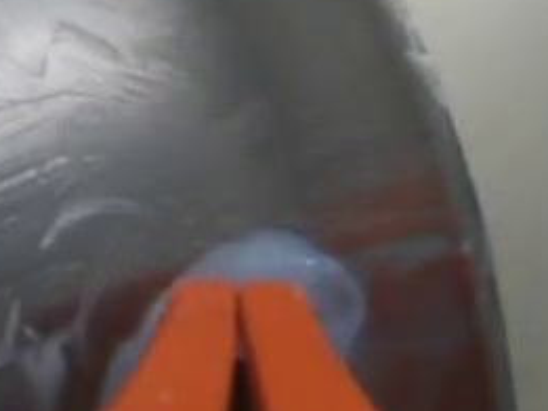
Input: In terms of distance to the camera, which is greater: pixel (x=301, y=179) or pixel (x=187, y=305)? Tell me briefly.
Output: That's pixel (x=301, y=179).
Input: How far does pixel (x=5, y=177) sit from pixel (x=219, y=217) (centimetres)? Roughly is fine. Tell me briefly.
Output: It's about 3 cm.
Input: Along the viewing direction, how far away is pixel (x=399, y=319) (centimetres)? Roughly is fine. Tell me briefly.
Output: 13 cm or so.
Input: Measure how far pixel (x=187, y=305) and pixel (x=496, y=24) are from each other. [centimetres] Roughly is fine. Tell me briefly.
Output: Looks like 7 cm.
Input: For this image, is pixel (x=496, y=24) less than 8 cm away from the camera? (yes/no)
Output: no
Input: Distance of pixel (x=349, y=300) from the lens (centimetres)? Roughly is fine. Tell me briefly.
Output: Estimated at 13 cm.
